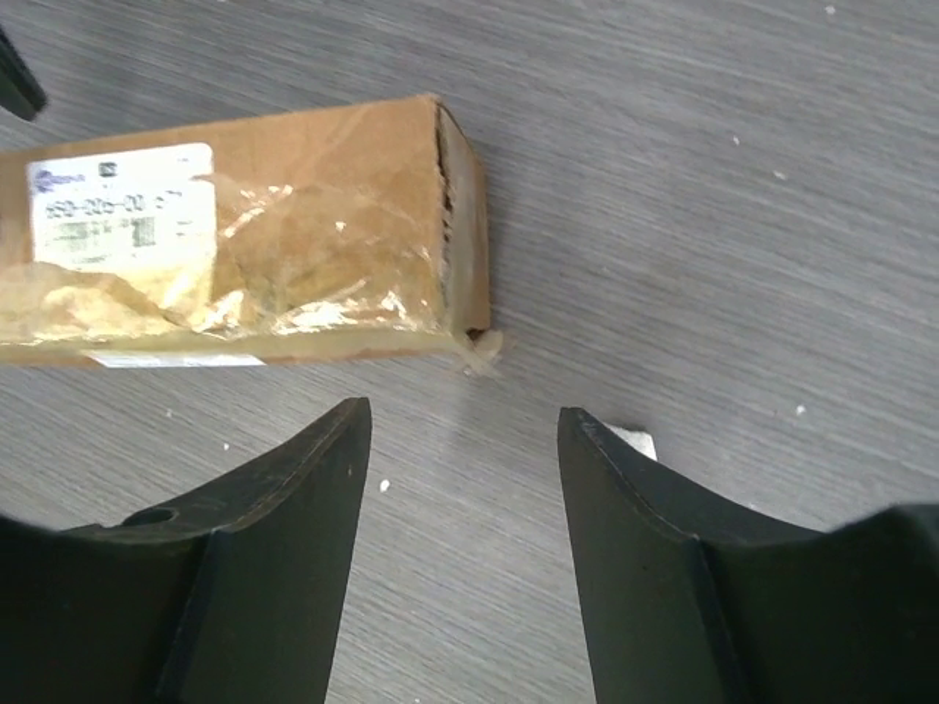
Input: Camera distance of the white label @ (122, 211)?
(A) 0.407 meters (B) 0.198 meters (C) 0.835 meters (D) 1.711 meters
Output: (B) 0.198 meters
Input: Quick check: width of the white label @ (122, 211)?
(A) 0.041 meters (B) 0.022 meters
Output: (A) 0.041 meters
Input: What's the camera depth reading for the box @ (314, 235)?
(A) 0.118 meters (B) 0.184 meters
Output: (B) 0.184 meters
